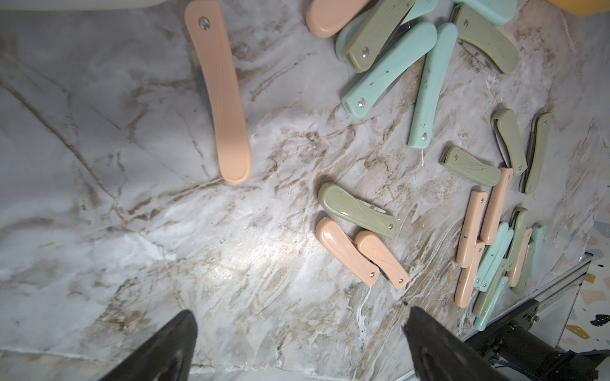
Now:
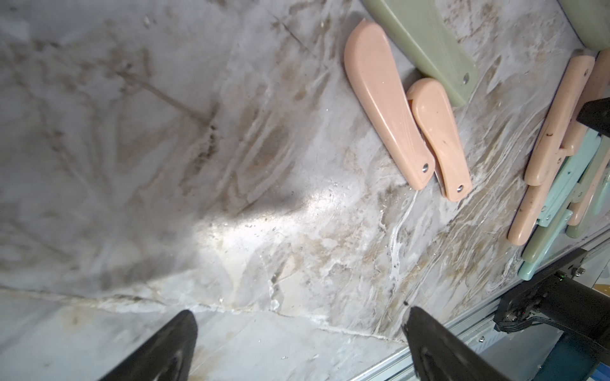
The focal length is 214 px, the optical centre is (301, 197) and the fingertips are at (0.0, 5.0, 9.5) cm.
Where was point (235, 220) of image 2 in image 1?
[257, 317]
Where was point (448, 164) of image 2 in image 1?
[389, 270]
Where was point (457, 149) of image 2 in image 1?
[393, 261]
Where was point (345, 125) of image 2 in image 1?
[319, 258]
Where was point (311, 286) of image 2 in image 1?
[302, 350]
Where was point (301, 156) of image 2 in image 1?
[293, 279]
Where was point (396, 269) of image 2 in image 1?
[364, 332]
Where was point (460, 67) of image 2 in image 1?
[385, 222]
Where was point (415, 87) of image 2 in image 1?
[358, 237]
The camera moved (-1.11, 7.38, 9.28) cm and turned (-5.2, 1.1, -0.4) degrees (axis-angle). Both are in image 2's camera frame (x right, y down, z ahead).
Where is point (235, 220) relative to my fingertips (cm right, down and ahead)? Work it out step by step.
In image 1: (257, 317)
Lens distortion: small, but non-square pixels can throw off triangulation
Depth ~ 11.2 cm
Right of the camera = (x - centre x) * depth / focal length = (235 - 301) * 11.2 / 214 = -3.5 cm
Down from the camera = (y - centre y) * depth / focal length = (220 - 197) * 11.2 / 214 = 1.2 cm
From the fingertips = (right, down, depth) - fingertips = (-3.5, 1.2, 11.2) - (0.0, 5.0, 9.5) = (-3.5, -3.8, 1.7) cm
Is that point where the fingertips would close? no
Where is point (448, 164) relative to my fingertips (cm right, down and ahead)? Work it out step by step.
In image 1: (389, 270)
Lens distortion: small, but non-square pixels can throw off triangulation
Depth ~ 14.6 cm
Right of the camera ~ 10.1 cm
Down from the camera ~ -2.1 cm
From the fingertips = (right, down, depth) - fingertips = (10.1, -2.1, 14.6) - (0.0, 5.0, 9.5) = (10.1, -7.1, 5.1) cm
Is that point where the fingertips would close? no
